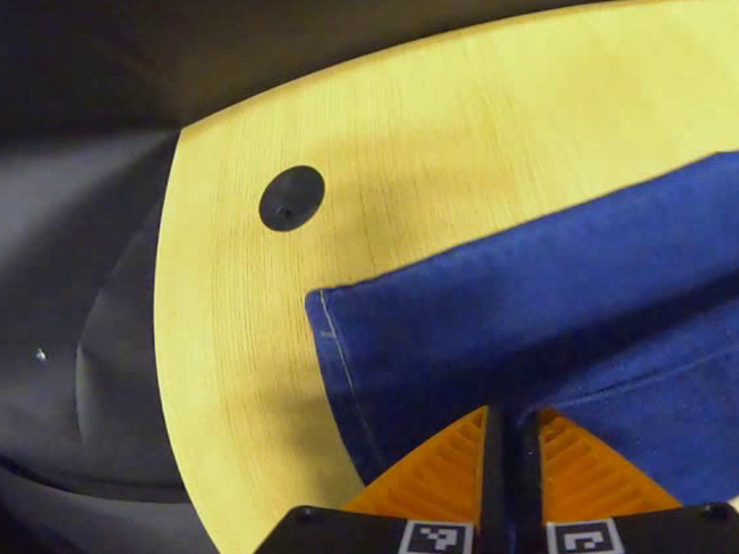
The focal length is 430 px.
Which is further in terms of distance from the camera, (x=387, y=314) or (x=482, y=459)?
(x=387, y=314)

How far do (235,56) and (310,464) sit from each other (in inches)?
12.33

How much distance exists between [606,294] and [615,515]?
5.53 inches

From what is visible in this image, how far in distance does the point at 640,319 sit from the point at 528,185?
0.359 ft

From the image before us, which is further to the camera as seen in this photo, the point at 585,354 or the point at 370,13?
the point at 370,13

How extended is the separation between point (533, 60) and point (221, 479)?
40.2 cm

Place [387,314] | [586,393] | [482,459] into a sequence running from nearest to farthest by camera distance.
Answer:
[482,459]
[586,393]
[387,314]

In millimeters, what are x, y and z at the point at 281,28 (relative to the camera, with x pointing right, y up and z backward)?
(-78, 190, -250)

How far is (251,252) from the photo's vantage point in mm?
289

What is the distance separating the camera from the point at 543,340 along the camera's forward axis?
0.622 ft

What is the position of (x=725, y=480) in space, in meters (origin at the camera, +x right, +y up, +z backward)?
(0.151, -0.122, -0.126)

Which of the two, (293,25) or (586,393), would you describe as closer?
(586,393)

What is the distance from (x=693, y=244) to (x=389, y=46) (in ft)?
0.94

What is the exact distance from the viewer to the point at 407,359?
0.710ft

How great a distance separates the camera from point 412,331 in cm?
22.0

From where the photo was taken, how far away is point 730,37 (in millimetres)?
190

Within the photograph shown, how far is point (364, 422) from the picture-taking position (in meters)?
0.22

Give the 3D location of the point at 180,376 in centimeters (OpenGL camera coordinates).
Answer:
(-14.5, -8.4, -28.5)

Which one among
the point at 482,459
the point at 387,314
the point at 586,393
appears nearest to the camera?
the point at 482,459

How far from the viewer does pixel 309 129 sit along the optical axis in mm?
306

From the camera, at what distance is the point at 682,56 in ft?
0.67

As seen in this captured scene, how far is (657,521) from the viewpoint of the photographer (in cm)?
5.9

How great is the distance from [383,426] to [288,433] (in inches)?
2.55
